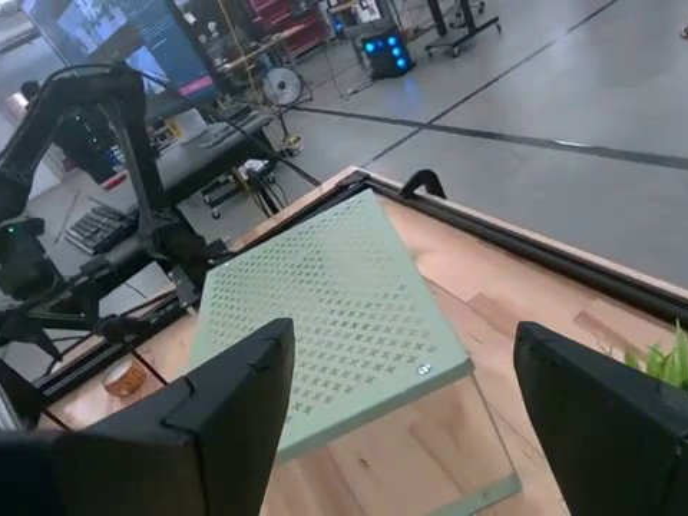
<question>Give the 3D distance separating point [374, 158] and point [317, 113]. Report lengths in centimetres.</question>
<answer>198.6 cm.</answer>
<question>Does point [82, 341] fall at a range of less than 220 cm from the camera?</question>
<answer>Yes.</answer>
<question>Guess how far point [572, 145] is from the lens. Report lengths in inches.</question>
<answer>98.9 in.</answer>
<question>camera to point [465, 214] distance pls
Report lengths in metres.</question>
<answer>0.707 m.</answer>
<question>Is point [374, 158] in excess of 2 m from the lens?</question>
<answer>Yes.</answer>
